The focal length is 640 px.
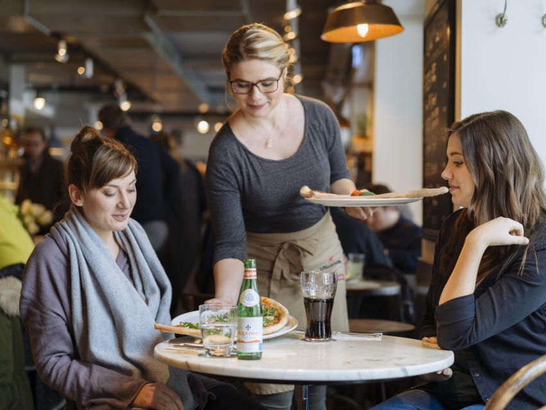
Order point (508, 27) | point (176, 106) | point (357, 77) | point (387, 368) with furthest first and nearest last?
point (176, 106)
point (357, 77)
point (508, 27)
point (387, 368)

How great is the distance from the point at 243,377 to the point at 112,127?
3.61 m

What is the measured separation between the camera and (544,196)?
182 cm

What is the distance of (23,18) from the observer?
7484 millimetres

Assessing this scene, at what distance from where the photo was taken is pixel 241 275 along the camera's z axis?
2.28 meters

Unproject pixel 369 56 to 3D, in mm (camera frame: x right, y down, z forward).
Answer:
(1204, -1867, 7985)

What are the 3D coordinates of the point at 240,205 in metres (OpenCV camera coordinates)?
(-0.12, 0.00, 2.35)

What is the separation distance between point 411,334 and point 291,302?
1652mm

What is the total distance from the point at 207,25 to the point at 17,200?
11.1 ft

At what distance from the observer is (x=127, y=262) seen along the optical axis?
210cm

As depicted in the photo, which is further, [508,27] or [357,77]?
[357,77]

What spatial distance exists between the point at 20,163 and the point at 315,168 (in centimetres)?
651

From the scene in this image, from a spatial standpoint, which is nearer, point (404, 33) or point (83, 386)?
point (83, 386)

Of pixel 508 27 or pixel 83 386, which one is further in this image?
pixel 508 27

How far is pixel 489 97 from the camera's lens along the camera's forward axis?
265 cm

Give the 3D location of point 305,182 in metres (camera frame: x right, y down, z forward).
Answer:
(0.12, -0.08, 2.35)

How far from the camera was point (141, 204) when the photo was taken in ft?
16.2

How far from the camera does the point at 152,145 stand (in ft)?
16.9

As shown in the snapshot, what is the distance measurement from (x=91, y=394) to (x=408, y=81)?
540 centimetres

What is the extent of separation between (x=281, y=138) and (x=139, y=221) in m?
2.80

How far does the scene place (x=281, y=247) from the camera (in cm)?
238

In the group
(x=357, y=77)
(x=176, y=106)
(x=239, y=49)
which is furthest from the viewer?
(x=176, y=106)

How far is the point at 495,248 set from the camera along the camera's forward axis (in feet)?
6.04
